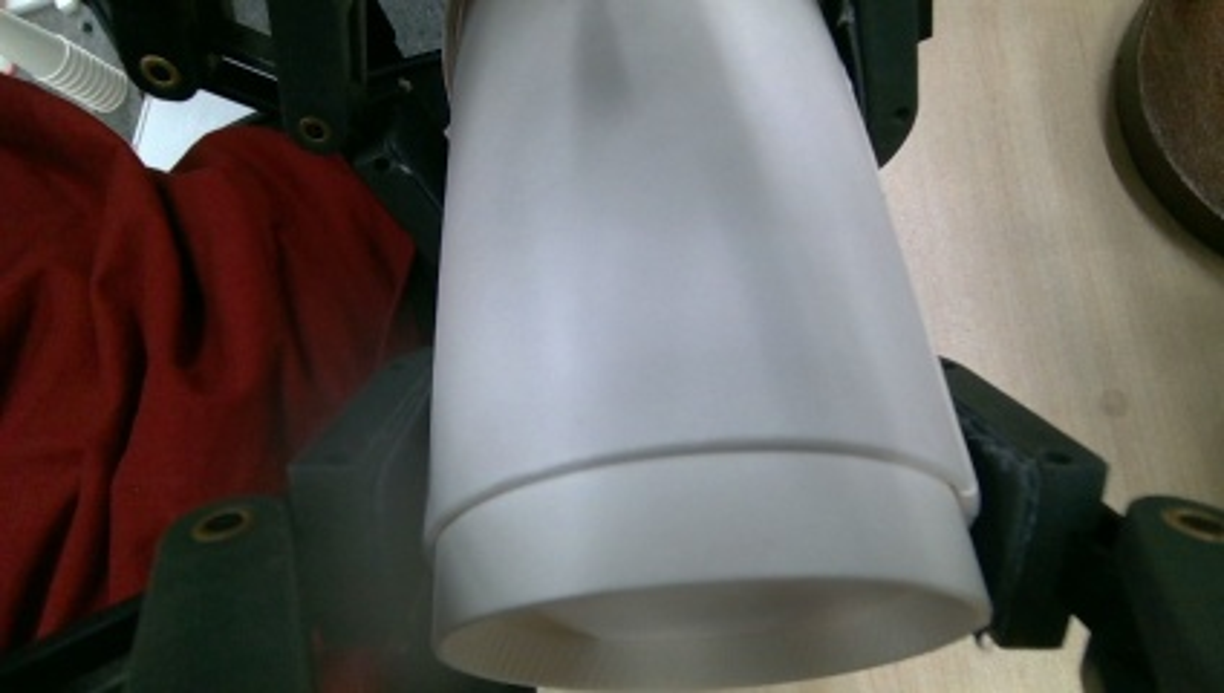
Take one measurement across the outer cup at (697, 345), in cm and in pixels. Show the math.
True size ≈ 5.4 cm
Opposite edges: (437, 345), (928, 345)
Size in pixels = 928 − 437 = 491 px
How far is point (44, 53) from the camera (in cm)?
111.3
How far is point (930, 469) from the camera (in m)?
0.06
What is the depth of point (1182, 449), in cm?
14.4
